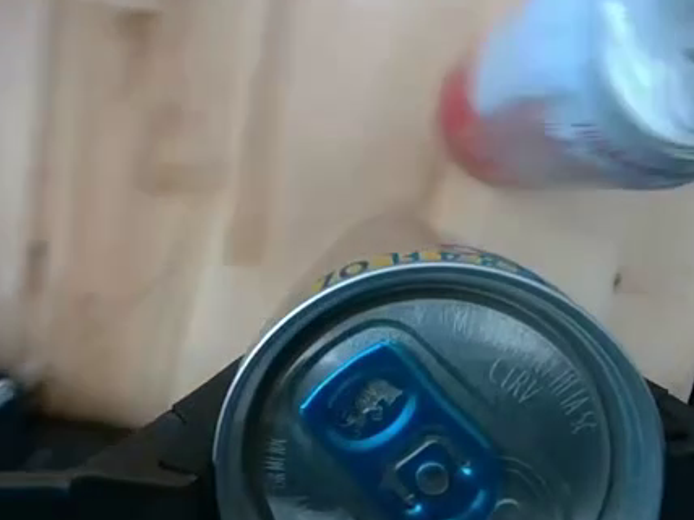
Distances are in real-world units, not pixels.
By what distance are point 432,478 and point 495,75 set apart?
11.7cm

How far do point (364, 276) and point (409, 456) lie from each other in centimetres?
2.2

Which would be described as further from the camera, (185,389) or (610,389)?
(185,389)

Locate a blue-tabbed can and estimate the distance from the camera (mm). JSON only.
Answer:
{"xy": [435, 418], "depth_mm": 62}

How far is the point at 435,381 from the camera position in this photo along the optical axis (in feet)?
0.207

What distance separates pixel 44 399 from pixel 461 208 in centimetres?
20.6

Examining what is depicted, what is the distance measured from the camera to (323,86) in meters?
0.223

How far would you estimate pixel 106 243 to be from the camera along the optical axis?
22.7 centimetres

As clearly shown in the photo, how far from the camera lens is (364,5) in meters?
0.219

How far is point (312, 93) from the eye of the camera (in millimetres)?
223

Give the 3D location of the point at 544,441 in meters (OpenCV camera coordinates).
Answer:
(0.024, 0.022, 0.063)

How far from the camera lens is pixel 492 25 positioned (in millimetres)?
222

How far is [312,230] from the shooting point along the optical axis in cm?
23.0

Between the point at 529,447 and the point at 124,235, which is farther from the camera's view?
the point at 124,235

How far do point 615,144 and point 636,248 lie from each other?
0.488 ft

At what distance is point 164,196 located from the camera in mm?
225

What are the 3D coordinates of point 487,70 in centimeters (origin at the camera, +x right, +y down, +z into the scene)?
(4.0, -5.4, 15.2)
